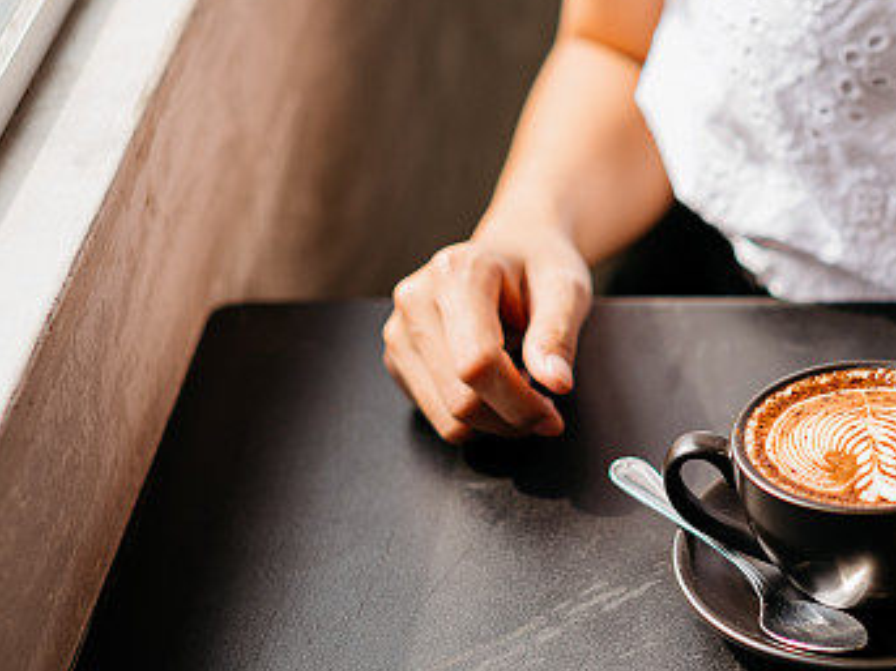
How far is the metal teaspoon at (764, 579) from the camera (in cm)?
88.2
